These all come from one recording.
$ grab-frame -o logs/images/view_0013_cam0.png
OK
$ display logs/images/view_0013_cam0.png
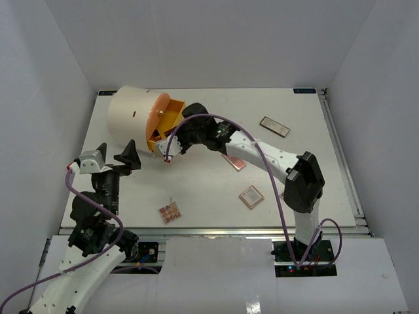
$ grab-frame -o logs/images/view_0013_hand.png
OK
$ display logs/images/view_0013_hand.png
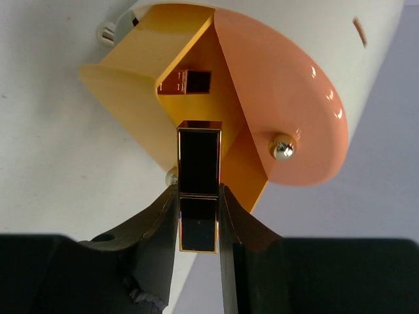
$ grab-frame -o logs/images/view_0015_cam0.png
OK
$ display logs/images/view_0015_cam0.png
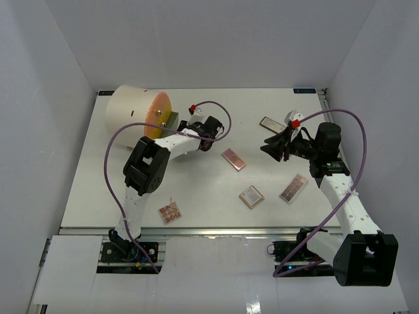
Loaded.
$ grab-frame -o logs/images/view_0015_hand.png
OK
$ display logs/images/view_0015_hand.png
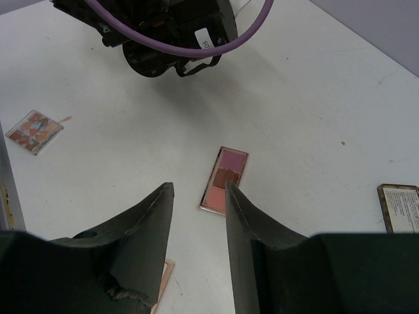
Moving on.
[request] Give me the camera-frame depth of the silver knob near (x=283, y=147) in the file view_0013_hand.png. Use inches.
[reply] 8.2
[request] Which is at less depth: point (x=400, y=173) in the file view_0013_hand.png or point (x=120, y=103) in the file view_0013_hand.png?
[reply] point (x=120, y=103) in the file view_0013_hand.png
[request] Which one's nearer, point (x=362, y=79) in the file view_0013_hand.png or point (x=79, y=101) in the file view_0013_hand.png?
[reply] point (x=362, y=79) in the file view_0013_hand.png
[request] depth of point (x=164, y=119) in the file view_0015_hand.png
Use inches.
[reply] 17.6
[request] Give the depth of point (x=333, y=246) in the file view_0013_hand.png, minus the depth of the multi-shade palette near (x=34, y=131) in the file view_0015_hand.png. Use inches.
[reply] -16.2
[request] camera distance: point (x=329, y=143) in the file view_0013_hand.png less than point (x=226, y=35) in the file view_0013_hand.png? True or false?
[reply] false
